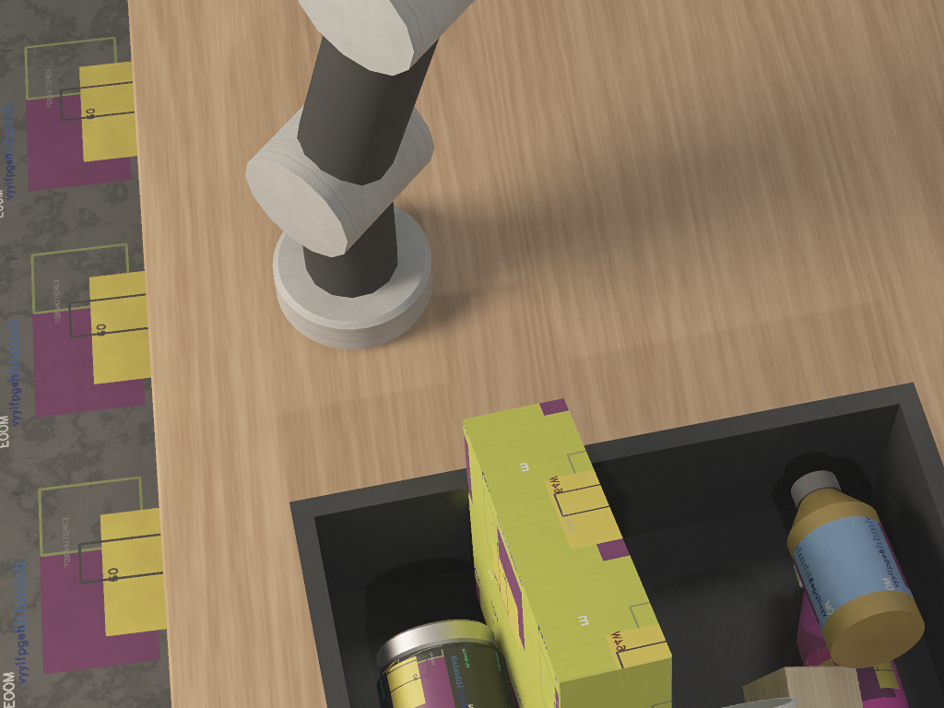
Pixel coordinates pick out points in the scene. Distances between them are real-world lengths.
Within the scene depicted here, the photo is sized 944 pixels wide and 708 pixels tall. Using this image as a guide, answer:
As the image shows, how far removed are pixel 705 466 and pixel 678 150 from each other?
320 mm

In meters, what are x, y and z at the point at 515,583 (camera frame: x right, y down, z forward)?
(0.025, 0.130, 1.253)

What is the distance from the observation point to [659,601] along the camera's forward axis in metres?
1.454

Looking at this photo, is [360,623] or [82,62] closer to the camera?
[360,623]

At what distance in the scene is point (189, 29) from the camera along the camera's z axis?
1708 millimetres

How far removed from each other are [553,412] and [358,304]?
0.249 metres

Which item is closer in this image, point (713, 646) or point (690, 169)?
point (713, 646)

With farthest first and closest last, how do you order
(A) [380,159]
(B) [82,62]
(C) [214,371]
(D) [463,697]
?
(B) [82,62] > (C) [214,371] > (A) [380,159] > (D) [463,697]

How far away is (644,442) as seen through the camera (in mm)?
1381

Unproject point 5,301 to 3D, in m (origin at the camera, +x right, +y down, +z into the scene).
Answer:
(-0.557, -0.062, 2.641)

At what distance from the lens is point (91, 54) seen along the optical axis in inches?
111.36

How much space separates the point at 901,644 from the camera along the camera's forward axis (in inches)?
52.63

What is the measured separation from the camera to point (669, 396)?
5.037 feet

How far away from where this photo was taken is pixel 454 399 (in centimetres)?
153.7

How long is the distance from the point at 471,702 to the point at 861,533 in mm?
258

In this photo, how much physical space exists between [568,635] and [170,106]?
645 millimetres

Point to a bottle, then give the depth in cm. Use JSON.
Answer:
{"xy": [851, 575], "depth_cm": 132.3}

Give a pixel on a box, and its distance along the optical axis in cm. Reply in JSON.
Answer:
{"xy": [558, 568], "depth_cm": 123.7}

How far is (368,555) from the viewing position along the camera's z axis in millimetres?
1421
